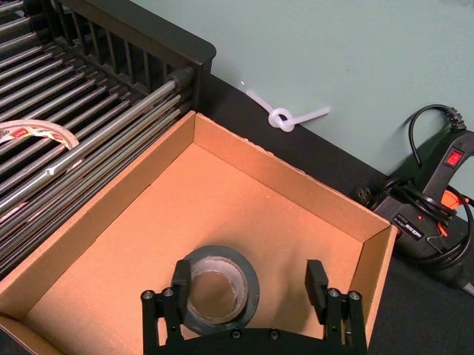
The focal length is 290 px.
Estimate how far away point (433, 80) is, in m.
0.230
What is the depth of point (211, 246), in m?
0.204
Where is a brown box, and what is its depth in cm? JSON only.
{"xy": [203, 188], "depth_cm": 26.7}
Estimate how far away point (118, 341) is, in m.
0.190
